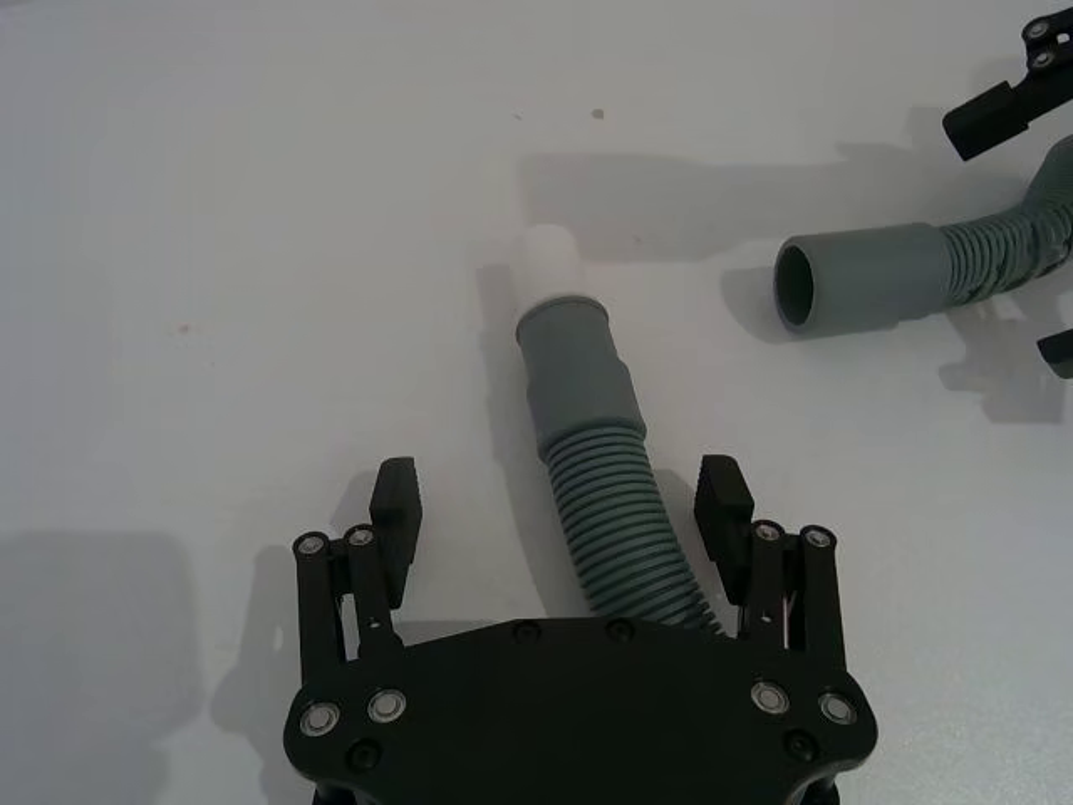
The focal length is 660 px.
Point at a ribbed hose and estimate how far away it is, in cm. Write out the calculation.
Position in the image: (634, 574)
Edge pixels: (572, 557), (667, 519)
Span in pixels = √((667 − 572)² + (557 − 519)²) = 102 px
True span ≈ 2.1 cm
Distance = focal length × true span ÷ span in pixels = 660 × 2.1 ÷ 102 = 13.6 cm
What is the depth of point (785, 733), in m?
0.09
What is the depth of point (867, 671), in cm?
13.5
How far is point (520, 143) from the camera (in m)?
0.19
